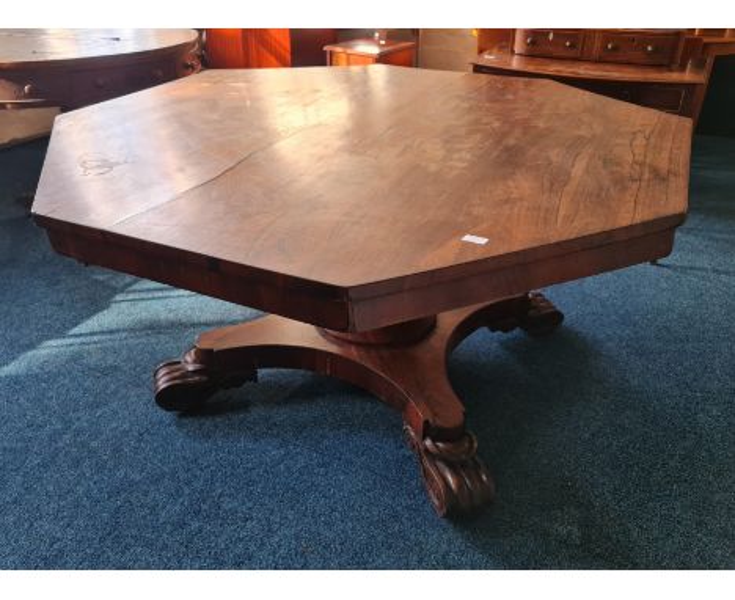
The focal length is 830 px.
The picture puts the cabinet drawer seen at column 638, row 47 at a depth of 11.5 ft.
The physical length of the cabinet drawer seen at column 638, row 47 comes to roughly 1.1 ft.
The wooden cabinet seen at column 607, row 79 has a depth from the camera of 11.1 ft.
